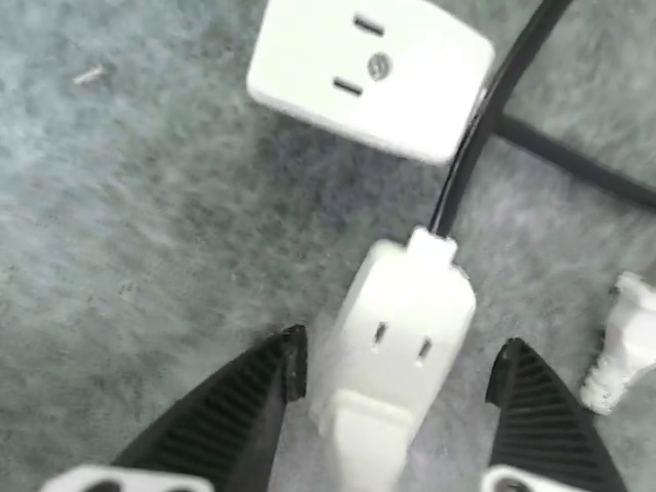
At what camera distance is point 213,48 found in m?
0.11

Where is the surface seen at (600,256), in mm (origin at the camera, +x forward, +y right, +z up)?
(131, 74, -3)

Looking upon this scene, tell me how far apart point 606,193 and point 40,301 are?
0.16 metres

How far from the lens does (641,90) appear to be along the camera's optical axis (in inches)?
4.56

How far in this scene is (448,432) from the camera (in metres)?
0.15

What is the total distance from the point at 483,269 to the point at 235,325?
74 millimetres

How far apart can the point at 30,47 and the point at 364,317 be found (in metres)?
0.10

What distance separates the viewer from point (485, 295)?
135 mm

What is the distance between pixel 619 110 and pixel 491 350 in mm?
74

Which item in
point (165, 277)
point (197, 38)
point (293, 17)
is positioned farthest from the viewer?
point (165, 277)

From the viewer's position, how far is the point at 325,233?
0.417ft

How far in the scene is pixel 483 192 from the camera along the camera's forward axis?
0.12 metres

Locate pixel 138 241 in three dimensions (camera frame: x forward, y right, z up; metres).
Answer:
(0.127, -0.055, 0.001)

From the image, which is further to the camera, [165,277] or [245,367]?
[165,277]

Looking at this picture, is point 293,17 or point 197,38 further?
point 197,38

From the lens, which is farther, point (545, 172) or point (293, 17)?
point (545, 172)

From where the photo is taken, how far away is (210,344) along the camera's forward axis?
0.456ft

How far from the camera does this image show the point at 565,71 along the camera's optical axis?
11.4cm

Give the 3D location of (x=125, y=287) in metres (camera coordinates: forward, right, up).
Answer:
(0.132, -0.060, -0.012)

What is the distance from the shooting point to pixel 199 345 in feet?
0.46

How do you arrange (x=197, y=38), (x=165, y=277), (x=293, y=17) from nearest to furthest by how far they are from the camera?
(x=293, y=17)
(x=197, y=38)
(x=165, y=277)

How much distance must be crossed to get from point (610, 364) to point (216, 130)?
133 millimetres

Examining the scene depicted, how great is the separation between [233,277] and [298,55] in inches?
2.56
